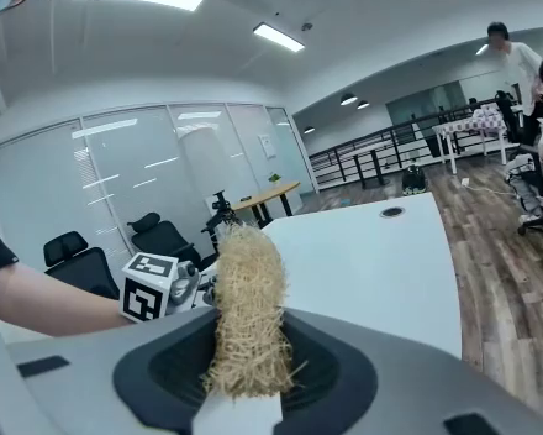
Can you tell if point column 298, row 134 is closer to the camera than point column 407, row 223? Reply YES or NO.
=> NO
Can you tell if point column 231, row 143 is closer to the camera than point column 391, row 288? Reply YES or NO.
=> NO
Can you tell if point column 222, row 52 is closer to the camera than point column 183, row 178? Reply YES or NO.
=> NO
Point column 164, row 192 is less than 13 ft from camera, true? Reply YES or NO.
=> YES
